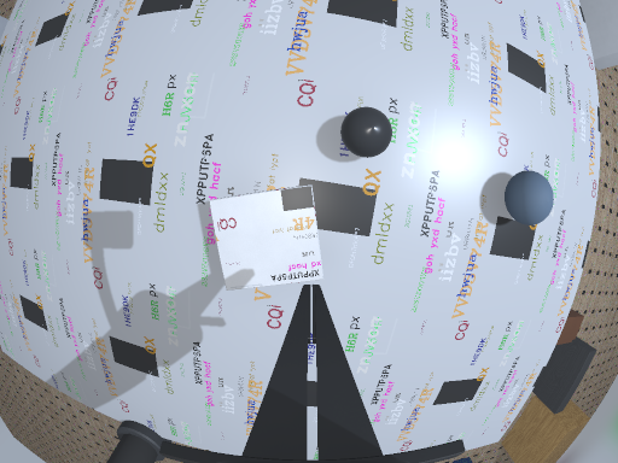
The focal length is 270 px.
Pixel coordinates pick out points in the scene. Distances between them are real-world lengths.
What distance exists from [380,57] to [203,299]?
0.297 m

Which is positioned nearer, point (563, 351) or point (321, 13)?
point (321, 13)

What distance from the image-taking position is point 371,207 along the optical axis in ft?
0.807

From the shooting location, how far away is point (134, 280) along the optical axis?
0.832ft

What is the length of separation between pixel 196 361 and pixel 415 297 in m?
0.253

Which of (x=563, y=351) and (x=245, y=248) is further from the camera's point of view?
(x=563, y=351)

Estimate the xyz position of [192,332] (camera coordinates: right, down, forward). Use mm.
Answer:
(-126, 109, 265)

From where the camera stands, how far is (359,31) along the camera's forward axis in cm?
21.5

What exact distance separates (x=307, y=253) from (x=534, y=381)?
1.492 feet

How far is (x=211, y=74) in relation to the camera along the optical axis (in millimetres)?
220

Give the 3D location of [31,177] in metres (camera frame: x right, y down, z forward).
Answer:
(-0.369, -0.072, 0.227)

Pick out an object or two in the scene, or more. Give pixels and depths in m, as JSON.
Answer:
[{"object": "box", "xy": [267, 238], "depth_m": 0.217}, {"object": "ball", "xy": [366, 132], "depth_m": 0.193}]

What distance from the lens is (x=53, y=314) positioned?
262mm

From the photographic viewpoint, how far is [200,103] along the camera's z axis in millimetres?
225

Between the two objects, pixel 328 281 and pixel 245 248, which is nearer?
pixel 245 248

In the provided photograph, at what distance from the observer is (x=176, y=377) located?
277mm

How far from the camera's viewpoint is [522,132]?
23.4 centimetres

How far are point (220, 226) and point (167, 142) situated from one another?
104mm
